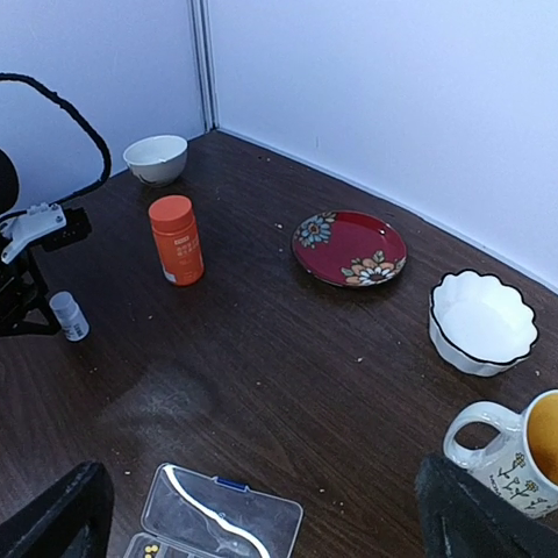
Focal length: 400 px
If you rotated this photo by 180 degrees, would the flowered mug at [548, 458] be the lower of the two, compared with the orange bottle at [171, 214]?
no
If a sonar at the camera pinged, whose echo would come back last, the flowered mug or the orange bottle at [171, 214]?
the orange bottle
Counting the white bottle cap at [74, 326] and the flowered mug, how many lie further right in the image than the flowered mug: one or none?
none
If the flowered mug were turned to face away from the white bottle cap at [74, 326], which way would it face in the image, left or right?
right
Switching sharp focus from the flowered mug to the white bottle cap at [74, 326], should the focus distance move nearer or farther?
farther
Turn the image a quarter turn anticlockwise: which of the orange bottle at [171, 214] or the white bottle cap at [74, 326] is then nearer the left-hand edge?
the orange bottle
